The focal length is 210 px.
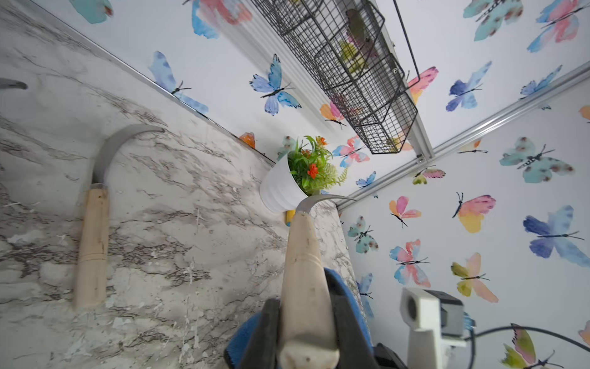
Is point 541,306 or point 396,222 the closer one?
point 541,306

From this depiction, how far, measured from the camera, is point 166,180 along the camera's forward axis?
359mm

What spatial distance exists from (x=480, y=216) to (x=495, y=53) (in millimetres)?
403

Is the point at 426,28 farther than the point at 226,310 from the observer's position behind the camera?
Yes

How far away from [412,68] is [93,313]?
2.248 feet

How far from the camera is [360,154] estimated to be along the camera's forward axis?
28.52 inches

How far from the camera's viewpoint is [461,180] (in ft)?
2.199

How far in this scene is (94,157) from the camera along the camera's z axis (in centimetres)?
29.4

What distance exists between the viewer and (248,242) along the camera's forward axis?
0.432 metres

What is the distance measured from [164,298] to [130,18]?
43.6 centimetres

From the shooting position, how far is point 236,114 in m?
0.546

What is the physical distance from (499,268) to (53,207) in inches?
35.01

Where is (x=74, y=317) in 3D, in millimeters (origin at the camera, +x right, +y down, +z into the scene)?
(-223, 126, 215)

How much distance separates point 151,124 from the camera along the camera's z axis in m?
0.386

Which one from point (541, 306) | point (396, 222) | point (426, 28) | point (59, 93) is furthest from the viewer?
point (396, 222)

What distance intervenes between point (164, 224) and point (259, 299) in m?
0.208

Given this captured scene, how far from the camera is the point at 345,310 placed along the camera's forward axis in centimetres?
8.3

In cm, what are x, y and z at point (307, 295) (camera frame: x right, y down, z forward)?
(0.6, 4.6, 9.2)

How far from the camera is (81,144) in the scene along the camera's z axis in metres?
0.289

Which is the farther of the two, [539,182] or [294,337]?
[539,182]

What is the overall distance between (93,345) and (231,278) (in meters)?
0.178

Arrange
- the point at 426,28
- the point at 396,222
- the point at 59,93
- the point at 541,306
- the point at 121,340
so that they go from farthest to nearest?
the point at 396,222 > the point at 541,306 > the point at 426,28 > the point at 59,93 > the point at 121,340

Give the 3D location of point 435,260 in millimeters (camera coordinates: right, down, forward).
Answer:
(442, 223, 652)
